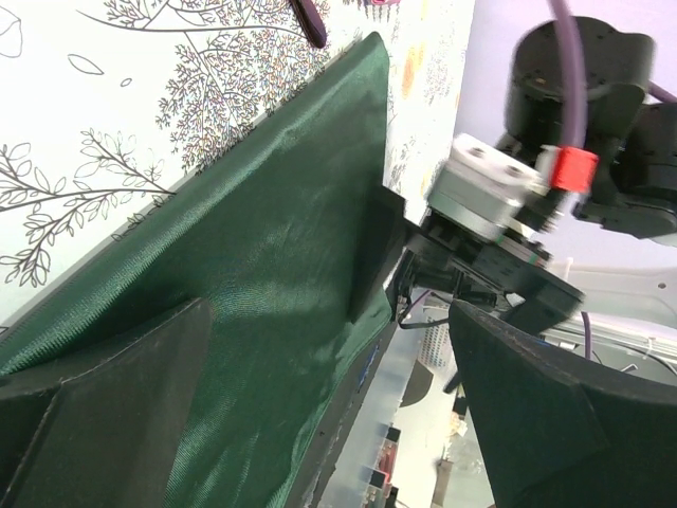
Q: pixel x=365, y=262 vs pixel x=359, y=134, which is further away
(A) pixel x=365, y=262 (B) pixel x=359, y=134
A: (A) pixel x=365, y=262
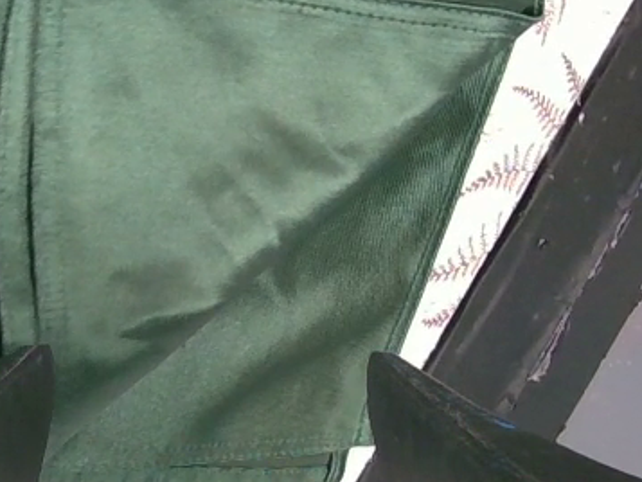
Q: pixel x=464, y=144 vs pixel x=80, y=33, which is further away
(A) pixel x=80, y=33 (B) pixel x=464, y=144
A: (B) pixel x=464, y=144
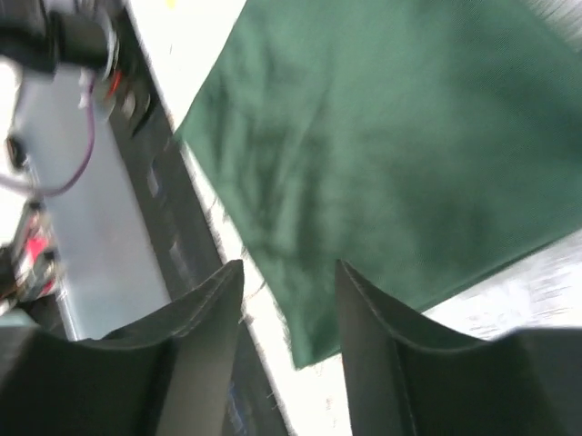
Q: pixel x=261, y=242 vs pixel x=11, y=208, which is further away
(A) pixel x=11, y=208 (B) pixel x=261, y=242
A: (A) pixel x=11, y=208
